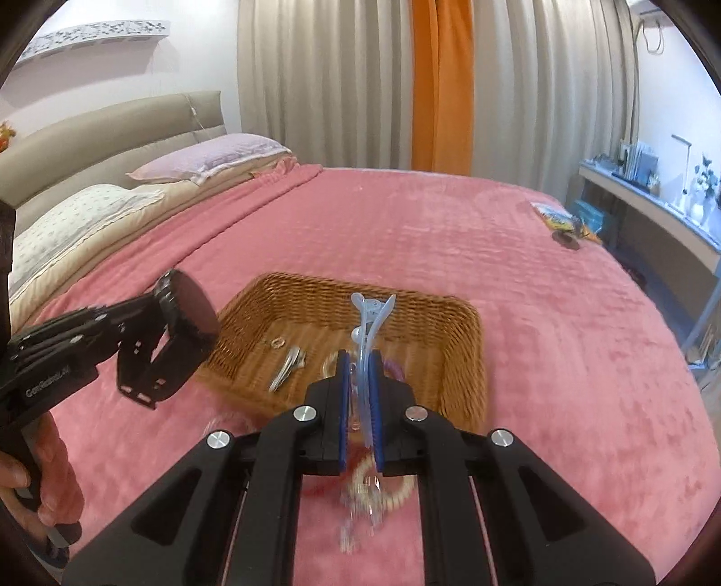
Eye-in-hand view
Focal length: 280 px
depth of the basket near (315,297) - 35.9 centimetres
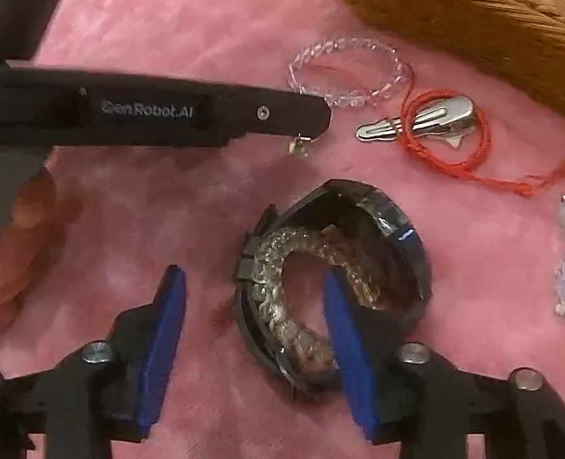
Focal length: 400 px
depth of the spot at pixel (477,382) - 7.4 centimetres
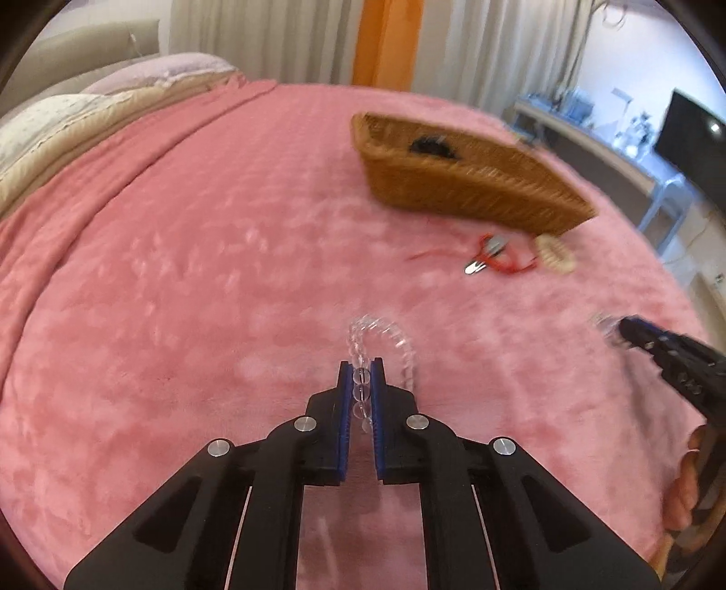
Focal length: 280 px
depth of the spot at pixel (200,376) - 12.3 centimetres
